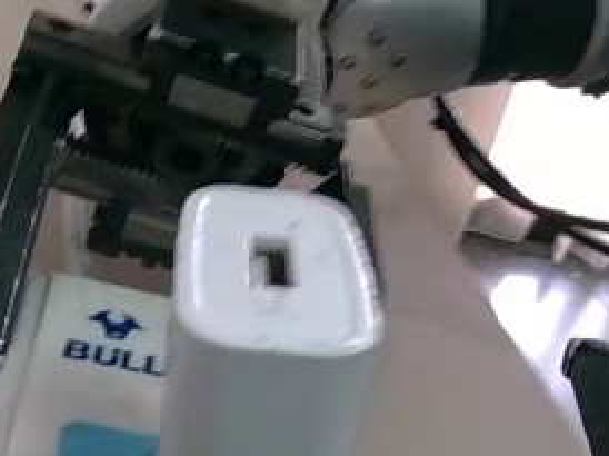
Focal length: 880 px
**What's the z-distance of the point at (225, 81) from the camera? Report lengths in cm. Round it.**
20 centimeters

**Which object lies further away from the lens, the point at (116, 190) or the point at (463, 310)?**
the point at (463, 310)

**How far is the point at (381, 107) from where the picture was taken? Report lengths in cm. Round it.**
31 centimeters

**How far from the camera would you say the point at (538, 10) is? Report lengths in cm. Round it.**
30 centimeters

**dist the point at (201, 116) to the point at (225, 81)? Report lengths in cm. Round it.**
1 centimeter

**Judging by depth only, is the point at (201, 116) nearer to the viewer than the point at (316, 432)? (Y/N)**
N

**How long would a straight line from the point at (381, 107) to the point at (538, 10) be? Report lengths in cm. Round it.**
6 centimeters

